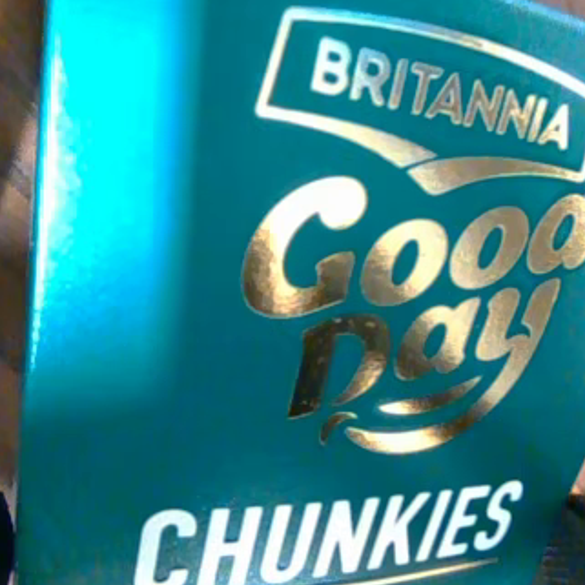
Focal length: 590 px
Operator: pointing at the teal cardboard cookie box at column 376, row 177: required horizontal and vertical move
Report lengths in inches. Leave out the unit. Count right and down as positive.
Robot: [0.5, -2.3]
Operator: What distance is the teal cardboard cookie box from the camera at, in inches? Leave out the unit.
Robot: 2.5
